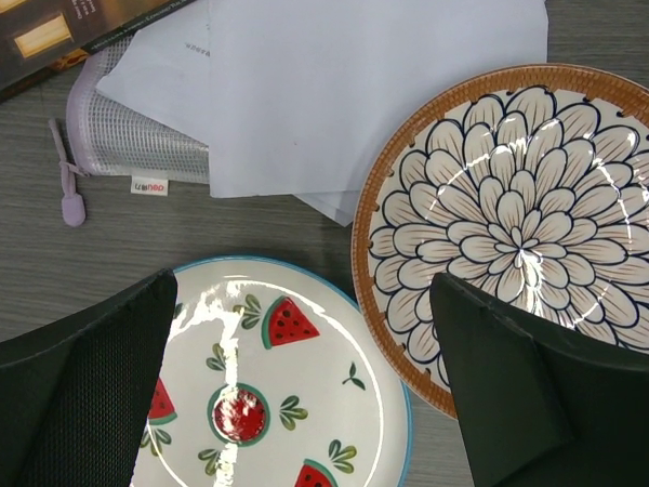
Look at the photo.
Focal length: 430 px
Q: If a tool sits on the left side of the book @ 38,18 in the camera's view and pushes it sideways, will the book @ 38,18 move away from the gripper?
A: no
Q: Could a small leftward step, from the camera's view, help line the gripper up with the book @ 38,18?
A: yes
